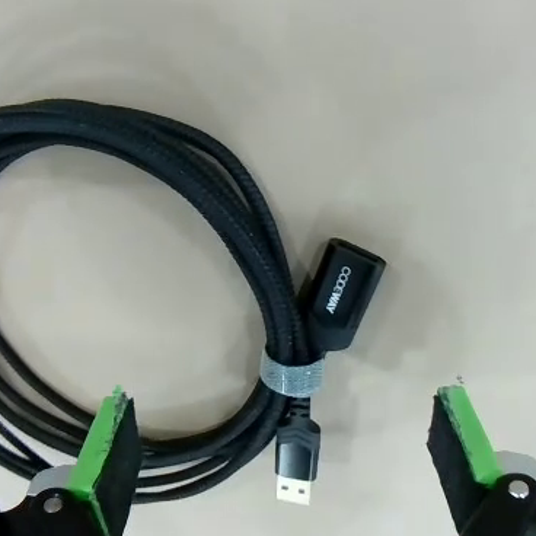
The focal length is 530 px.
Question: Should the camera swing left or right to bring the thicker black connector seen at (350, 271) toward the centre of the view?
A: right
B: left
Answer: A

Question: Pushing the thicker black connector leftward: does that bring it nearer the image centre?
A: yes
B: no
Answer: A

